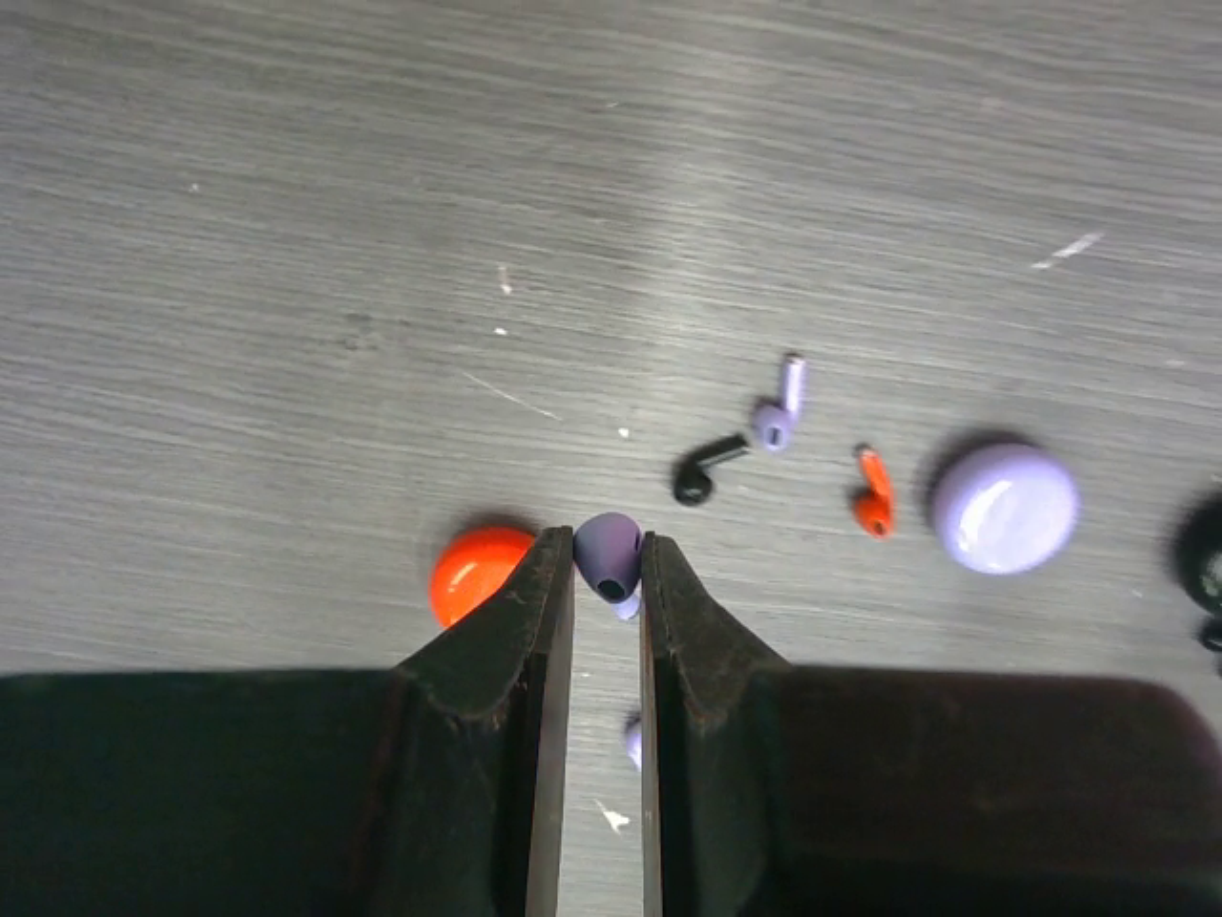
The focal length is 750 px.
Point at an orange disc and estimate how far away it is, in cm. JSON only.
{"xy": [472, 568], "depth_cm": 26.4}
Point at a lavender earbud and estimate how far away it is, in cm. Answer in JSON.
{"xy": [774, 421], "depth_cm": 25.4}
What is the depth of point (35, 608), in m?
0.292
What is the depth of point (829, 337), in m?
0.255
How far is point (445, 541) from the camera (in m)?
0.283
